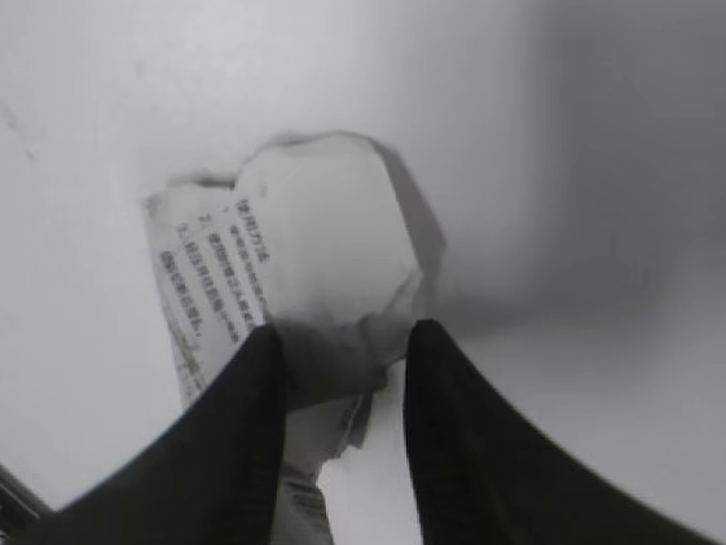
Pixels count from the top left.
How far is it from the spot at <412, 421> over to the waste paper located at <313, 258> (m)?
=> 0.034 meters
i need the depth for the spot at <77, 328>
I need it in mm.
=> 137 millimeters
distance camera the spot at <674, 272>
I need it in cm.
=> 12.4 centimeters
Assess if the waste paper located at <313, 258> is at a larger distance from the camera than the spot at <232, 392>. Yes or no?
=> Yes
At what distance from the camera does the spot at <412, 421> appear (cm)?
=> 11.3 centimeters
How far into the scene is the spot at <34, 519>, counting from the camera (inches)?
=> 6.4 inches
